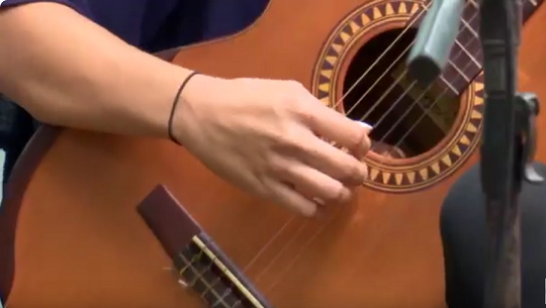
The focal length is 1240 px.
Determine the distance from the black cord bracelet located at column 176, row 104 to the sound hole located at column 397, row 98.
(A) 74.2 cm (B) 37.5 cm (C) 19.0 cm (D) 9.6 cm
(C)
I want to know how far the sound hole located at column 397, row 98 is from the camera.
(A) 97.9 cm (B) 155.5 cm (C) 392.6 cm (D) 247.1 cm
(A)
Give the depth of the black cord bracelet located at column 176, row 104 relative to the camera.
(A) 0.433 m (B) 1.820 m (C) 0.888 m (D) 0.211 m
(C)
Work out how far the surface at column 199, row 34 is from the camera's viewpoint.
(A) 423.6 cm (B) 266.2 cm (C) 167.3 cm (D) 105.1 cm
(D)
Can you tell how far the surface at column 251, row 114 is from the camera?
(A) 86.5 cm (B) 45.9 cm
(A)
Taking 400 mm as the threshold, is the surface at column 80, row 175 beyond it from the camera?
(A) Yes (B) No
(A)
